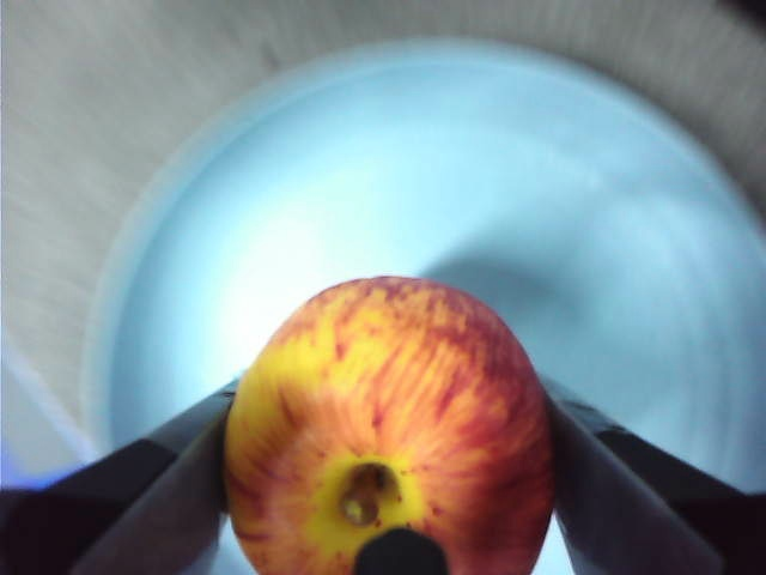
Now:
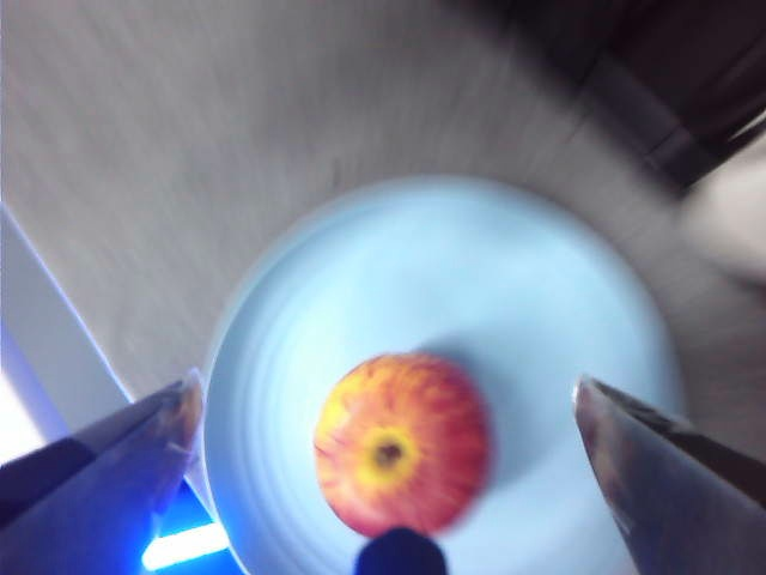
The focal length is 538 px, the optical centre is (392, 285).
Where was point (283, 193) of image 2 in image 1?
[197, 90]
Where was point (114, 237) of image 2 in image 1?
out of view
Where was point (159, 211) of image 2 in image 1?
[42, 134]
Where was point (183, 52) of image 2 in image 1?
out of view
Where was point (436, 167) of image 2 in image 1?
[411, 25]
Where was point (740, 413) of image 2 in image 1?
out of view
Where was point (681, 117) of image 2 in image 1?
out of view
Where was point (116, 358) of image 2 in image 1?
[18, 336]
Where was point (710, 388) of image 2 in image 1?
out of view
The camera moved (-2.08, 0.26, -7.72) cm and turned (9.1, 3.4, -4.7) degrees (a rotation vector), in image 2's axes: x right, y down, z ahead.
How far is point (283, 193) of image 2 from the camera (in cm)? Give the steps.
Match in image 1: (197, 90)
Lens distortion: small
Without the rotation = (197, 90) rotated by (-9.1, -3.4, 4.7) degrees = (183, 163)
Disparity in x = 183 - 283 = -100 px
Pixels from centre = 183 - 392 = -209 px
Depth = (focal length × move right - pixels from centre × move ahead) / disparity = (538 × (-2.08) - (-209) × (-7.72)) / (-100) = (-1119.04 - 1613.48) / (-100) = -2732.52 / (-100) = 27.3 cm
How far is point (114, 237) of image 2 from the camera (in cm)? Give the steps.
Match in image 1: out of view, so can't triangulate
Estimated depth ≈ 28.7 cm
